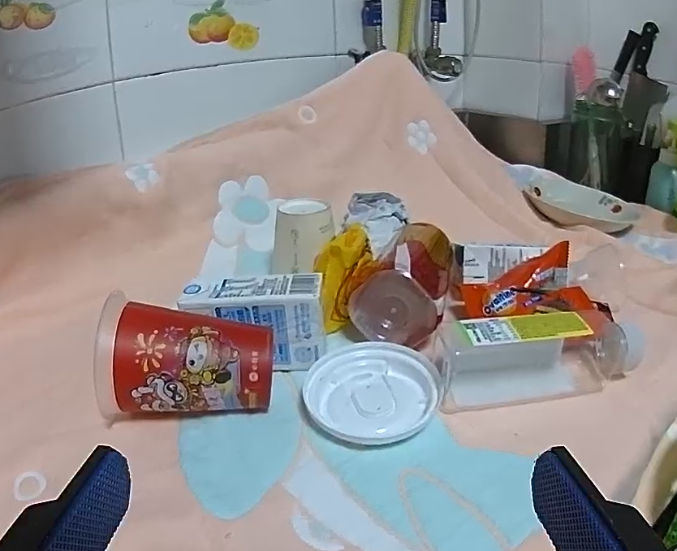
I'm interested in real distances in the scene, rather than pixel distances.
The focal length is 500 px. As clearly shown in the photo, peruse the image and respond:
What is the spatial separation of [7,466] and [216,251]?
1.121ft

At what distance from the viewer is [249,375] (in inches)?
12.37

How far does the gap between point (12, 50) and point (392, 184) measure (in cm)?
48.5

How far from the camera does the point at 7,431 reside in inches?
12.18

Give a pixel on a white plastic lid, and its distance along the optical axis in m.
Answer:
(372, 393), 0.353 m

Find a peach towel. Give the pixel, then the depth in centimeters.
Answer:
(19, 290), 44.4 centimeters

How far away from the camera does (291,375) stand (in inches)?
14.97

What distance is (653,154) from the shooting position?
0.72 meters

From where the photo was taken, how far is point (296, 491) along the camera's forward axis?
0.28 meters

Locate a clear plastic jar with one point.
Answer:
(531,354)

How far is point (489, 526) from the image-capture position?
24.7 centimetres

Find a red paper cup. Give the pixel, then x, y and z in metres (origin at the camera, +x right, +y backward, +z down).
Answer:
[188,367], at (-0.095, -0.304, 0.057)

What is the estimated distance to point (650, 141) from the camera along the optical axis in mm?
738

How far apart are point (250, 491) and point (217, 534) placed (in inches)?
1.46

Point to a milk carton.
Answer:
[265,310]

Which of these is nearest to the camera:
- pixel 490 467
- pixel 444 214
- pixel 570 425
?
pixel 490 467

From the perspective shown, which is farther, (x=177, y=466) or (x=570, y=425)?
(x=570, y=425)

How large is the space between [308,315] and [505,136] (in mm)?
674

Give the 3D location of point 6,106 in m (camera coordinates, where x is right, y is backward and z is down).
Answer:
(-0.340, -0.414, -0.181)

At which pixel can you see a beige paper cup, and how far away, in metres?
(300, 233), 0.469 metres

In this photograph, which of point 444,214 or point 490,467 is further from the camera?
point 444,214

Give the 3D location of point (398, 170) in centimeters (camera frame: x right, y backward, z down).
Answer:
(7.8, -64.8, -13.9)

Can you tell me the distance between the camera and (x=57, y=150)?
1.541ft
